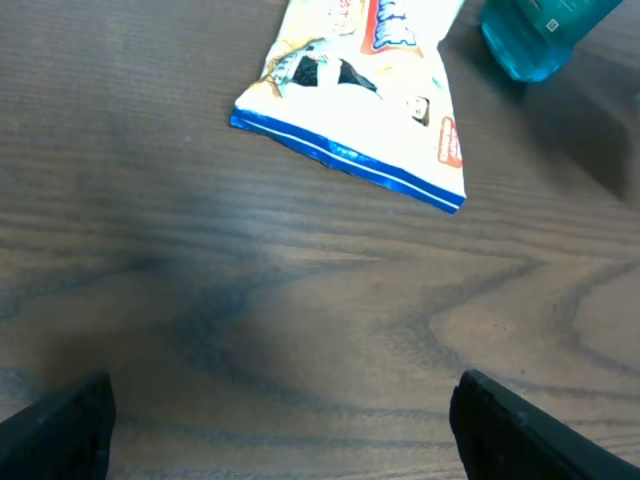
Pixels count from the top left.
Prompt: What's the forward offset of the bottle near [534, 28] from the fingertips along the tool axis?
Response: Approx. 26 centimetres.

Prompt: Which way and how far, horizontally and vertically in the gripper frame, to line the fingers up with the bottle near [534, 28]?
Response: Shift 18 centimetres to the right and 7 centimetres up.

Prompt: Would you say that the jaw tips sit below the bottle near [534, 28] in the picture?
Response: Yes.

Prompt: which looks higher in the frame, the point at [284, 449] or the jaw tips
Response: In the frame, the jaw tips appear higher than the point at [284, 449].

